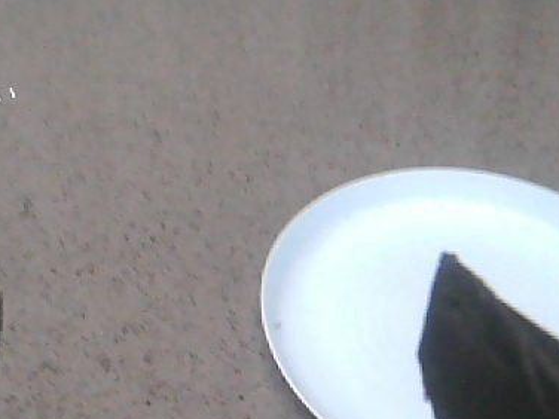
Is distance camera to pixel column 265, row 390 smaller than 6.9 inches?
Answer: no
quick check: pixel column 21, row 412 or pixel column 31, row 112 closer to cam?
Answer: It looks like pixel column 21, row 412 is nearer.
Tell me the distance from the camera to pixel column 531, row 79. [inches]
Answer: Pixel column 531, row 79 sits about 20.1 inches away.
How far away does pixel column 335, row 403 sit from the point where this was shot (inches)?
Answer: The depth is 12.7 inches.
What's the z-distance of pixel column 366, row 46 from the camera (inches)?
Answer: Estimated at 21.8 inches.
